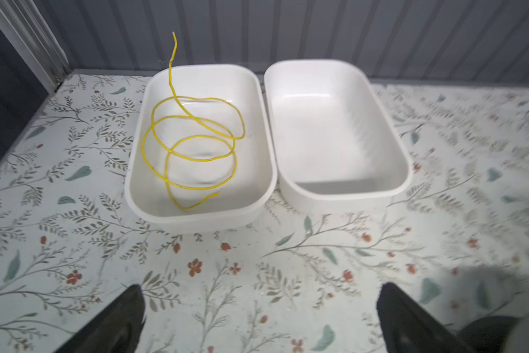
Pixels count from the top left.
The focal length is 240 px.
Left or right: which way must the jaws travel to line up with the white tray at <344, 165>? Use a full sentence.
To grasp the white tray at <344, 165>, the jaws have to slide right.

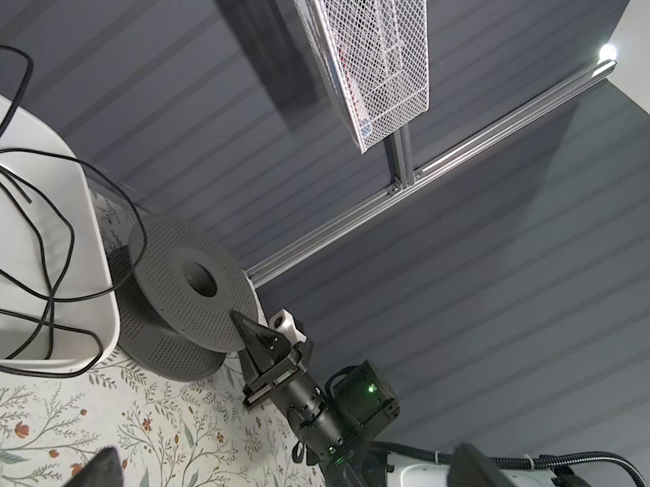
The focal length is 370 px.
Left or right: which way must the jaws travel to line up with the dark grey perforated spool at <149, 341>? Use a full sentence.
To grasp the dark grey perforated spool at <149, 341>, the jaws have to slide left.

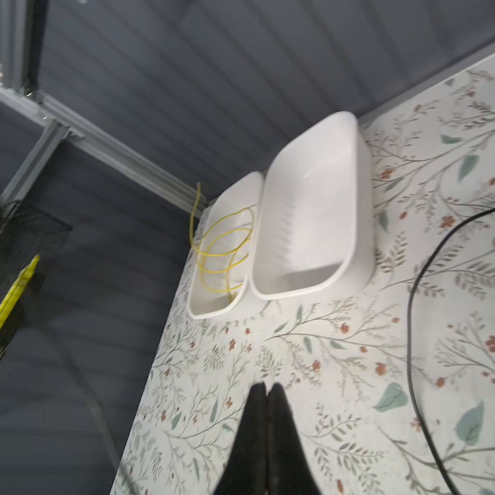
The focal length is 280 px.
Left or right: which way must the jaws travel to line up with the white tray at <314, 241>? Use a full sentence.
To grasp the white tray at <314, 241>, the jaws have to slide right.

